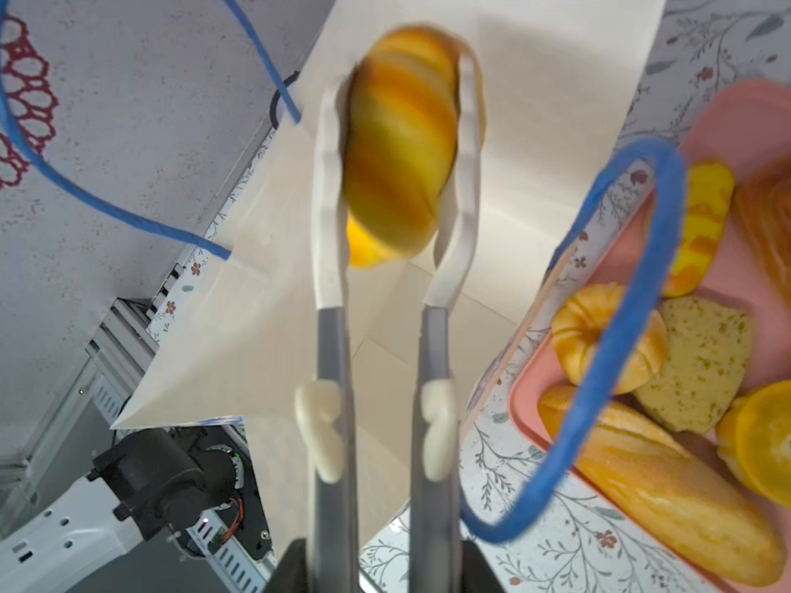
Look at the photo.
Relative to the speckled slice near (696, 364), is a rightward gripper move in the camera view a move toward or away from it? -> Toward.
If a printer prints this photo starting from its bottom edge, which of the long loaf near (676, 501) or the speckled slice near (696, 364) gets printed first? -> The long loaf.
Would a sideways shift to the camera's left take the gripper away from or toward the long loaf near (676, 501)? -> Away from.
